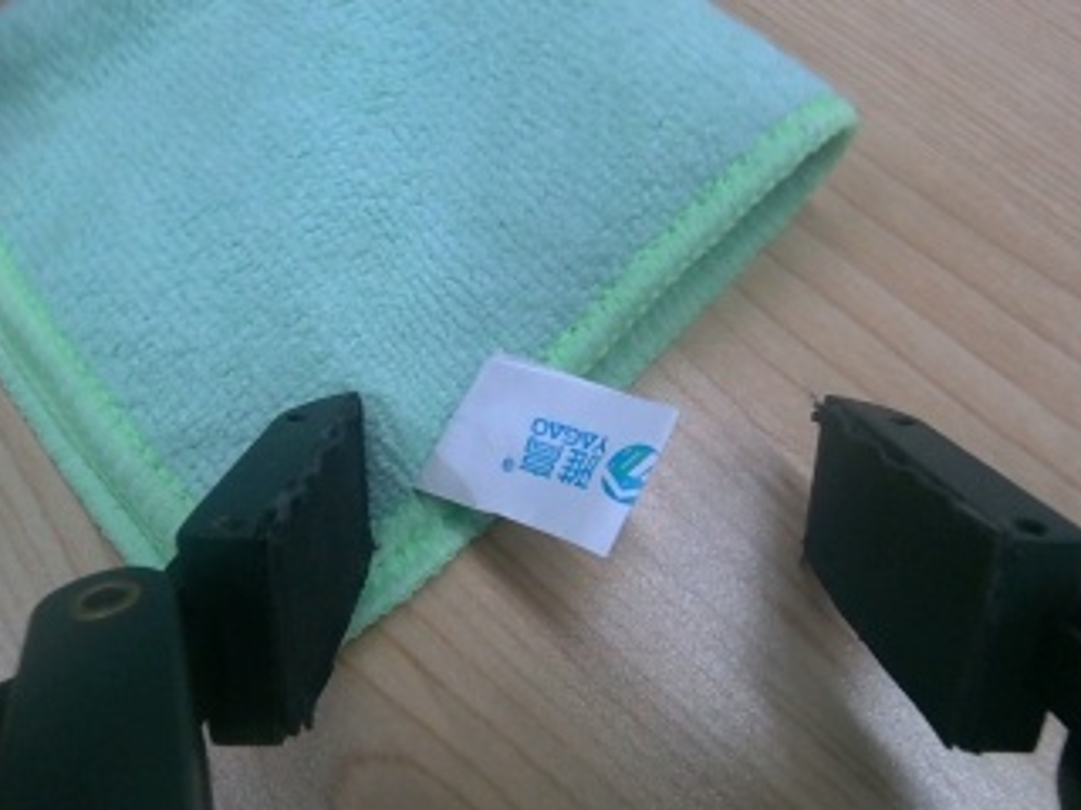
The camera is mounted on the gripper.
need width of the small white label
About 2.5 centimetres

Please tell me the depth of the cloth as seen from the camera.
About 10.5 centimetres

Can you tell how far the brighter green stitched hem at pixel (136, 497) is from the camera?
About 9.4 centimetres

